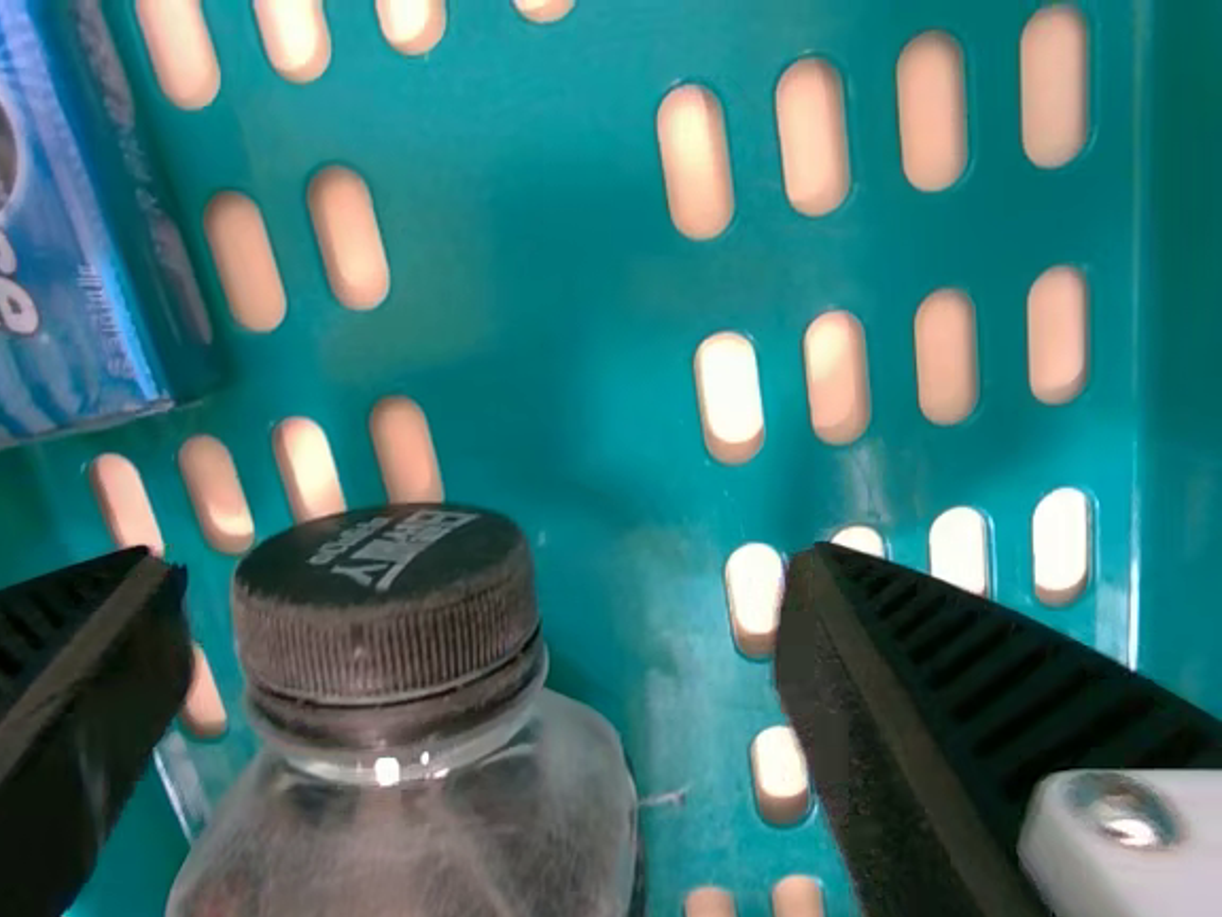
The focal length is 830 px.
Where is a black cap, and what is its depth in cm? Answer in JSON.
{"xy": [399, 610], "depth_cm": 9.7}
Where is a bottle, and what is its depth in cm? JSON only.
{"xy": [419, 854], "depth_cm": 9.8}
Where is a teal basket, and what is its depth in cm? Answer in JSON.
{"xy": [550, 308], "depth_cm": 13.5}
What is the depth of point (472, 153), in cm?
12.9
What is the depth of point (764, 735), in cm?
15.7
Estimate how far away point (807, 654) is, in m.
0.105
